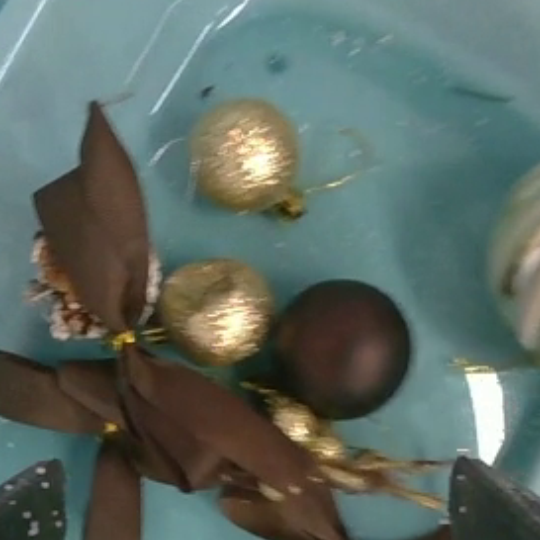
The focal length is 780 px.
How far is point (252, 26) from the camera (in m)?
0.28
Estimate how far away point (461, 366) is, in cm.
29.0
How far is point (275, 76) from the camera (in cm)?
28.3
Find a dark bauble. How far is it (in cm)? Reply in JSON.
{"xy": [345, 347], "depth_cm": 24.4}
